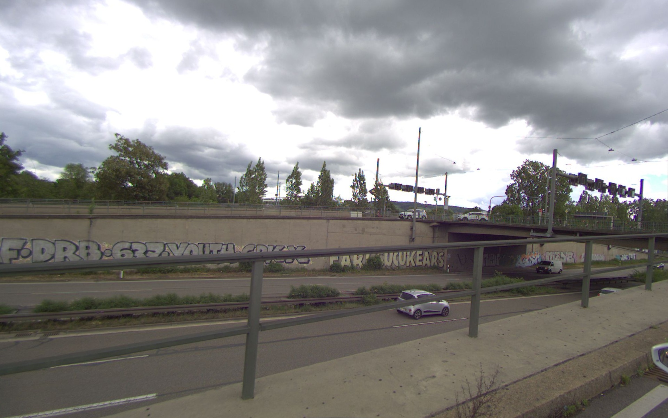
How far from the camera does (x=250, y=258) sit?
33580mm

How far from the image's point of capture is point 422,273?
1589 inches

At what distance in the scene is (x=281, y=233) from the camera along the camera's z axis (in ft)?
118

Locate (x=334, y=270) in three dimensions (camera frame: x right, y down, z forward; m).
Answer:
(-0.28, 6.12, 37.23)

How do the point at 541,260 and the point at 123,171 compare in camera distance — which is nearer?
the point at 123,171

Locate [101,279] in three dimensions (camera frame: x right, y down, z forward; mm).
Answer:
(-16825, 4697, 24516)

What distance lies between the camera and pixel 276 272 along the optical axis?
3316cm

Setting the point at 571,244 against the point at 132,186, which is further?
the point at 571,244

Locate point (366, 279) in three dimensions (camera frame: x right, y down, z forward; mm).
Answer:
(2882, 6340, 33490)

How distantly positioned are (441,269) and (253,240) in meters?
24.9

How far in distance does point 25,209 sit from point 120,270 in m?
12.2

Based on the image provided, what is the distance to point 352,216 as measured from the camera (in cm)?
4088

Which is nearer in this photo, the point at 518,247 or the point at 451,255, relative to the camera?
the point at 451,255

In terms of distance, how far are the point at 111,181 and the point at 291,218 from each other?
18863 millimetres

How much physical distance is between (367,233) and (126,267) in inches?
993

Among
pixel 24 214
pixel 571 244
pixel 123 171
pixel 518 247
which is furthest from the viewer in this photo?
pixel 571 244

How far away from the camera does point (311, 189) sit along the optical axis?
64.8m

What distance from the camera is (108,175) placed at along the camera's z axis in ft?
112

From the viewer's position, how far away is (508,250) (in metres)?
58.0

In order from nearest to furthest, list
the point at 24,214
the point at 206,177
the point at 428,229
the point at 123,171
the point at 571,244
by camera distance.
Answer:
the point at 24,214 < the point at 123,171 < the point at 206,177 < the point at 428,229 < the point at 571,244

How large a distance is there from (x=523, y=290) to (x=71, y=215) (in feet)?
129

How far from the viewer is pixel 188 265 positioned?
31042 millimetres

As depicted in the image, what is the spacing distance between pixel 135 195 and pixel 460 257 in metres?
43.2
